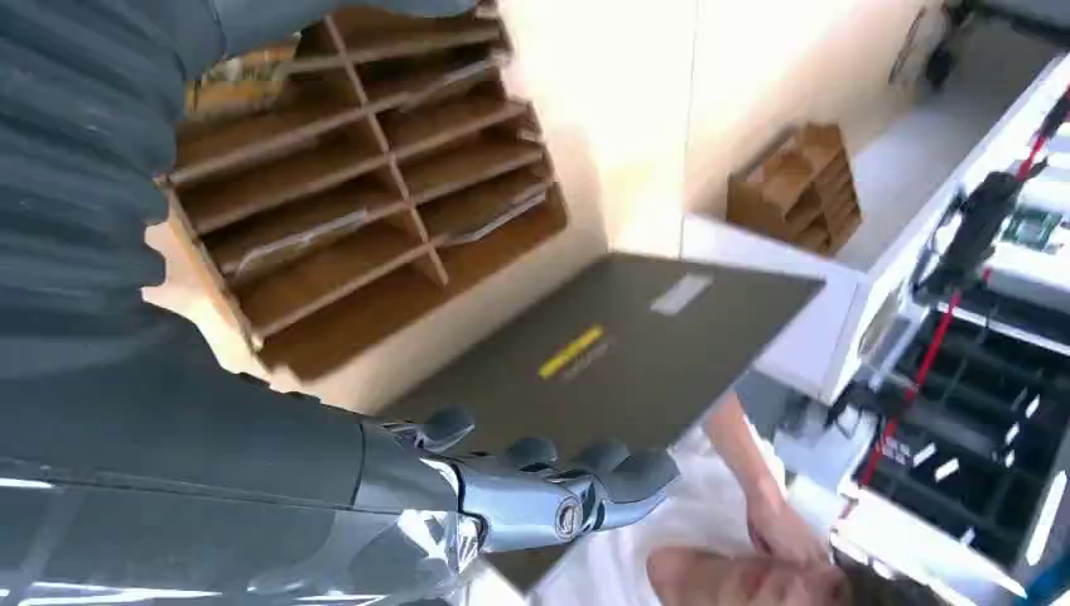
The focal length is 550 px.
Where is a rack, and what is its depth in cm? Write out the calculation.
Position in the image: (366, 195)
Endpoints: (295, 55), (442, 304)
Apparent size = sqrt((442 - 295)**2 + (304 - 55)**2) = 289 px
True size ~ 15.3 cm
Depth = focal length * true size / apparent size = 550 * 15.3 / 289 = 29.1 cm
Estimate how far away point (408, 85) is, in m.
0.325
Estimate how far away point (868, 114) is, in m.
1.110
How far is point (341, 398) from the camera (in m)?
0.435
